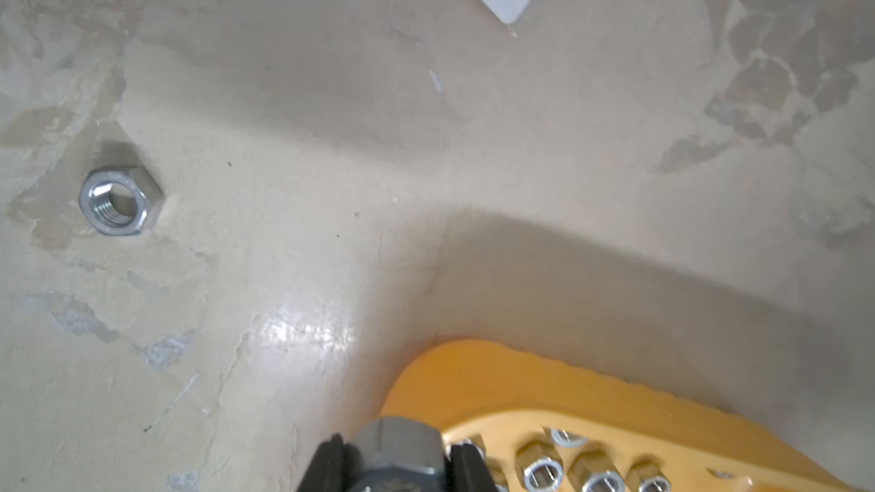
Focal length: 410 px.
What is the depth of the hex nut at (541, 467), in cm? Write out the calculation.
True size: about 2.2 cm
Edge pixels: (519, 478), (560, 458)
Size in pixels = sqrt((560 - 519)^2 + (478 - 458)^2) = 46 px
Distance from the camera = focal length * true size / size in pixels = 410 * 2.2 / 46 = 19.6 cm
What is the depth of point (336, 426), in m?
0.198
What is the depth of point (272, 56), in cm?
15.1
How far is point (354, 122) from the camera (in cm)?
16.0
